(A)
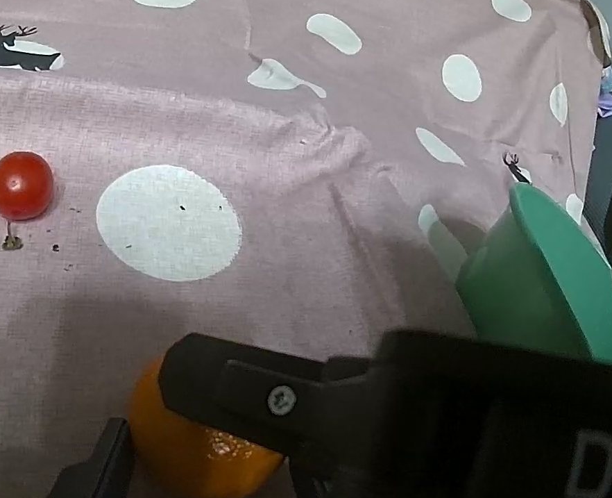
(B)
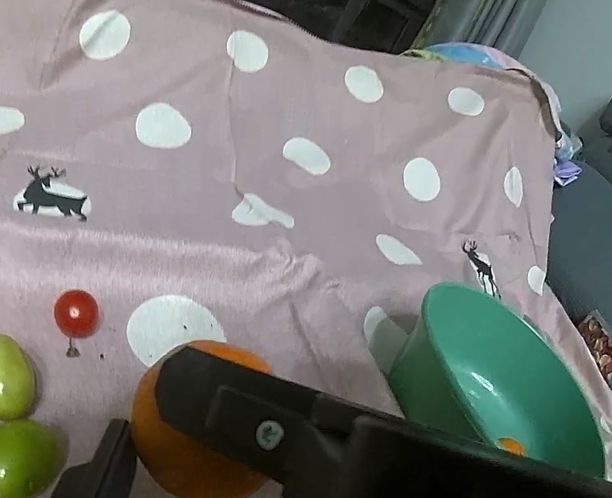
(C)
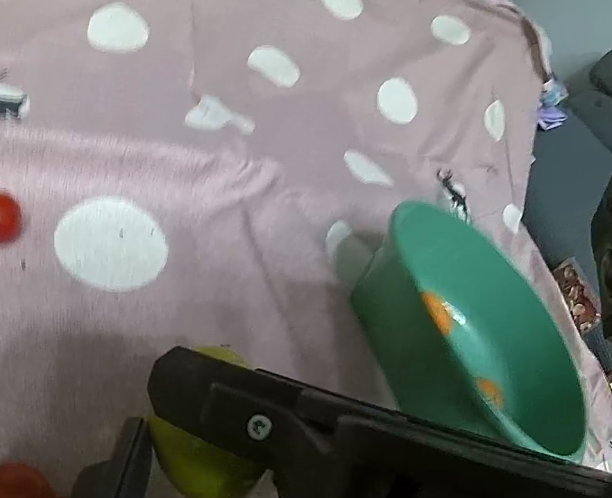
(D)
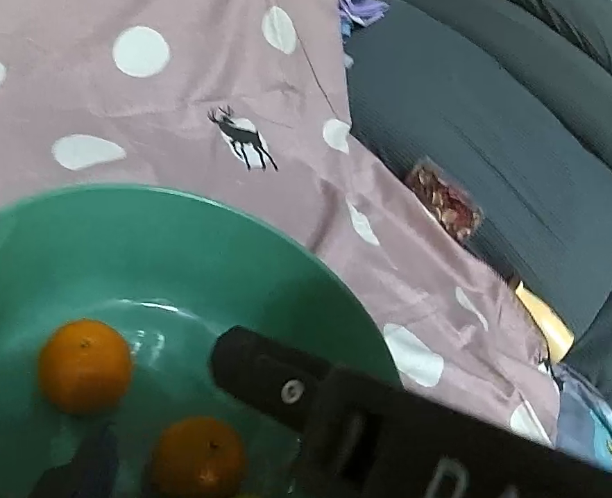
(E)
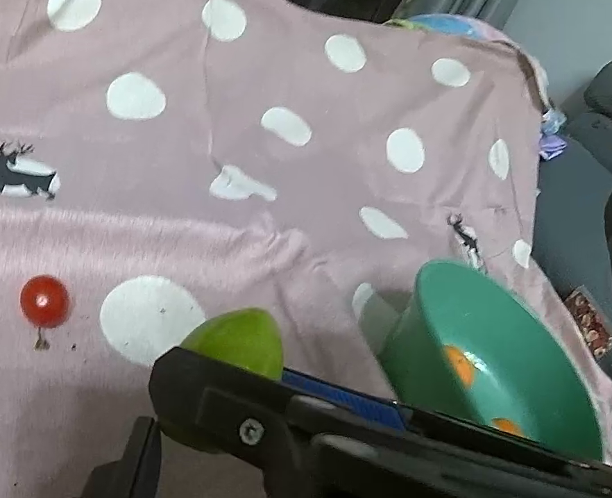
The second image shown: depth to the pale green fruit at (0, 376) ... 0.146 metres
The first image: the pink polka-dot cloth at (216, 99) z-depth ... 0.207 metres
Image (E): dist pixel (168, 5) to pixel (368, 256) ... 0.391 metres
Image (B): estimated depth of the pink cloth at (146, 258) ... 0.273 metres
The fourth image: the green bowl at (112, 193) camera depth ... 0.195 metres
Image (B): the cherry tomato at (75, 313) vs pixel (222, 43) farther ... pixel (222, 43)
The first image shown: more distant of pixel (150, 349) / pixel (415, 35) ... pixel (415, 35)
